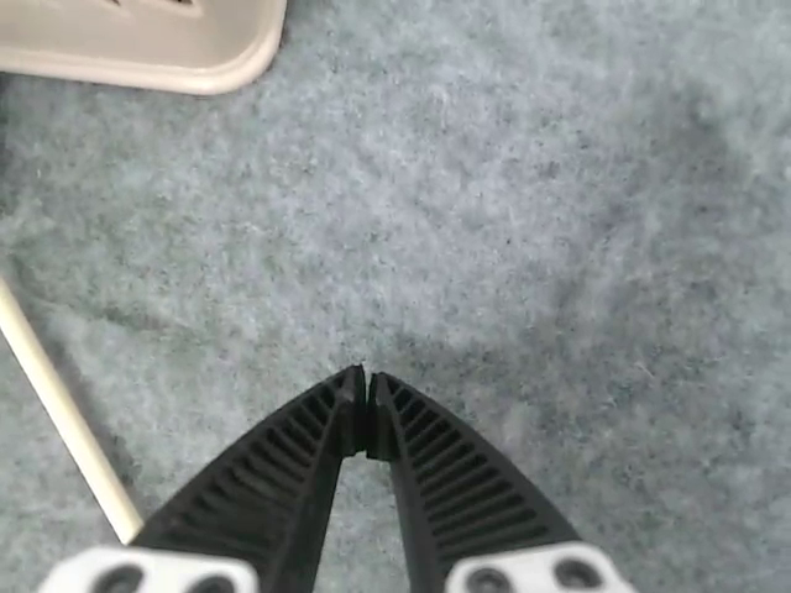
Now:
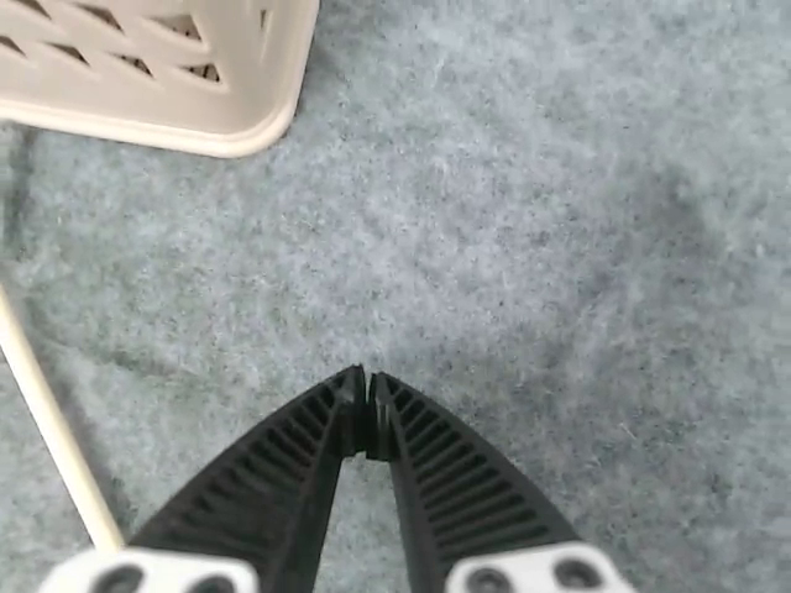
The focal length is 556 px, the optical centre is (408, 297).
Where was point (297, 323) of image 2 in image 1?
[293, 270]
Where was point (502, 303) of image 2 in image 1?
[509, 241]
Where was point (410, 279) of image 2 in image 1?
[411, 219]
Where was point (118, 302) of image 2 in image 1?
[106, 255]
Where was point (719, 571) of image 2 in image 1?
[742, 509]
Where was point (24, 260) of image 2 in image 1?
[4, 216]
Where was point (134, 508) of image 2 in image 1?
[137, 464]
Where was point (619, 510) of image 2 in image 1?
[636, 452]
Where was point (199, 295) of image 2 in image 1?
[190, 246]
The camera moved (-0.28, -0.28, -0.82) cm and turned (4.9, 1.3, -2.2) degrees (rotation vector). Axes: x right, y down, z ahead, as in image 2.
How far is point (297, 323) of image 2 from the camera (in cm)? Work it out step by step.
Match in image 1: (293, 270)
Lens distortion: small
Without the rotation = (293, 270) rotated by (-4.9, -1.3, 2.2) degrees = (280, 313)
Parallax in x = 280 - 297 = -17 px
Pixels from centre = 280 - 408 = -128 px
Depth = (focal length · move right - pixels from centre · move ahead) / parallax = (556 · (-0.28) - (-128) · (-0.82)) / (-17) = (-155.68 - 104.96) / (-17) = -260.64 / (-17) = 15.3 cm
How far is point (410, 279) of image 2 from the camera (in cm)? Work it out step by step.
Match in image 1: (411, 219)
Lens distortion: small
Without the rotation = (411, 219) rotated by (-4.9, -1.3, 2.2) degrees = (400, 267)
Parallax in y = 267 - 279 = -12 px
Pixels from centre = 267 - 297 = -30 px
Depth = (focal length · move down - pixels from centre · move ahead) / parallax = (556 · (-0.28) - (-30) · (-0.82)) / (-12) = (-155.68 - 24.6) / (-12) = -180.28 / (-12) = 15.0 cm
